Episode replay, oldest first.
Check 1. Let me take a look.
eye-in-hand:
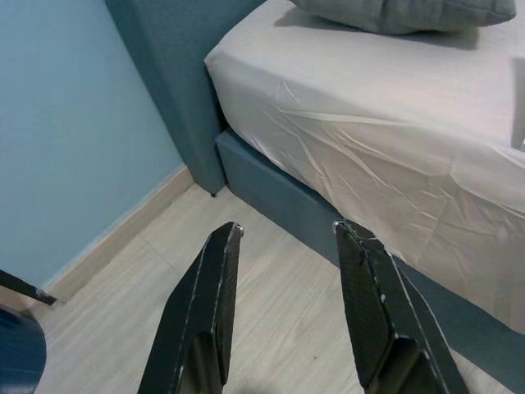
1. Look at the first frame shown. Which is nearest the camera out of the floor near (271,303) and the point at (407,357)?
The point at (407,357).
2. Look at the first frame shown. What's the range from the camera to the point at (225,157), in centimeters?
73.4 cm.
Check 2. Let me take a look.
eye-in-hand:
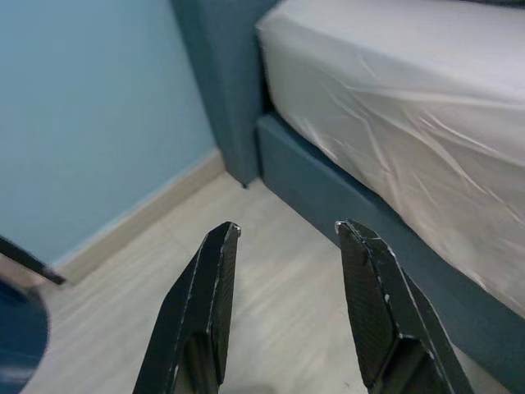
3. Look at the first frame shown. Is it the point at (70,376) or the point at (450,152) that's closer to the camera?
The point at (450,152).
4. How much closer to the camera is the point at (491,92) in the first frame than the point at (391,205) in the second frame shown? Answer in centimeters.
8.2 cm.
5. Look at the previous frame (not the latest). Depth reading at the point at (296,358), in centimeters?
64.3 cm.
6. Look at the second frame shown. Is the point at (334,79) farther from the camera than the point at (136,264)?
No.
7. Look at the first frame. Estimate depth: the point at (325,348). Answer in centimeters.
64.4 cm.
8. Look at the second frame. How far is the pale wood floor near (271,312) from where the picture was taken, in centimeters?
63.1 cm.
